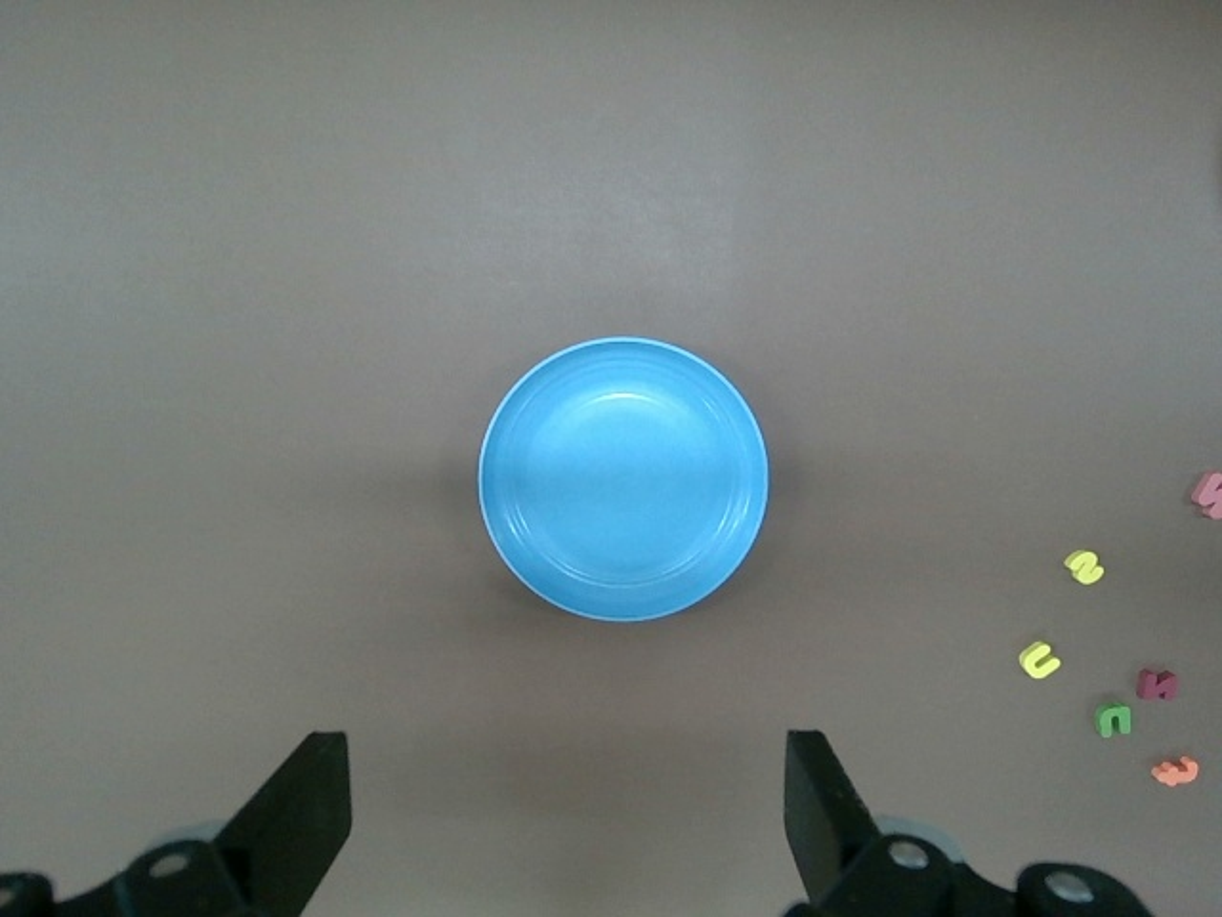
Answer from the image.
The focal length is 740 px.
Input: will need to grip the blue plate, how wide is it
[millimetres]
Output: 195 millimetres.
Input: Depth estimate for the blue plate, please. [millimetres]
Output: 522 millimetres.
